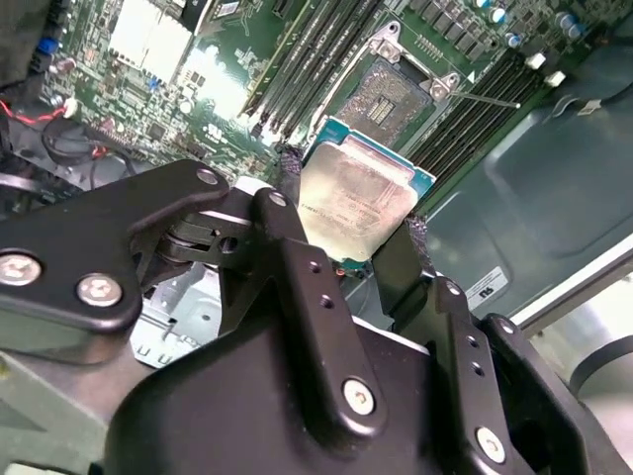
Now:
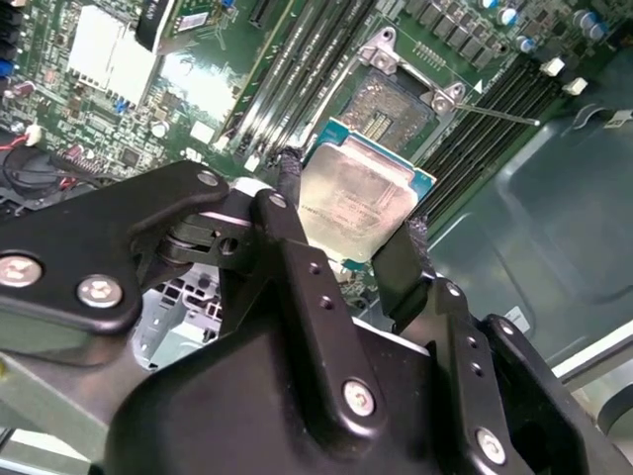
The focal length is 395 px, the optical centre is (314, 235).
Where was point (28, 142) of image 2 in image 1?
[65, 114]
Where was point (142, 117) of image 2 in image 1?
[171, 94]
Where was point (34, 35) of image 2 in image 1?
[78, 17]
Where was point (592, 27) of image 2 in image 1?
[571, 27]
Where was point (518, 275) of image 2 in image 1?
[500, 241]
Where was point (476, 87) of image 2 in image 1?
[469, 77]
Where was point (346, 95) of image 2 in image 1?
[354, 81]
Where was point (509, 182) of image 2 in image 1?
[497, 164]
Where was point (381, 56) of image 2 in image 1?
[386, 47]
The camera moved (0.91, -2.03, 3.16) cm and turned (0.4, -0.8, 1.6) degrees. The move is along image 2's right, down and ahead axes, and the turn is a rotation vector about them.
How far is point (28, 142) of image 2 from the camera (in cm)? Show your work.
Same point in image 1: (65, 114)
Lens distortion: small
Corrected for the turn = (65, 114) rotated by (-0.4, 0.8, -1.6) degrees = (70, 125)
Disparity in x = 70 - 28 = 42 px
Pixels from centre = 70 - 314 = -244 px
Depth = (focal length * move right - pixels from centre * move ahead) / disparity = (395 * 0.91 - (-244) * 3.16) / 42 = (359.45 - (-771.04)) / 42 = 1130.49 / 42 = 26.9 cm
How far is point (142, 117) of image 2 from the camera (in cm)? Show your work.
Same point in image 1: (171, 94)
Lens distortion: small
Corrected for the turn = (171, 94) rotated by (-0.4, 0.8, -1.6) degrees = (174, 102)
Disparity in x = 174 - 142 = 32 px
Pixels from centre = 174 - 314 = -140 px
Depth = (focal length * move right - pixels from centre * move ahead) / disparity = (395 * 0.91 - (-140) * 3.16) / 32 = (359.45 - (-442.4)) / 32 = 801.85 / 32 = 25.1 cm
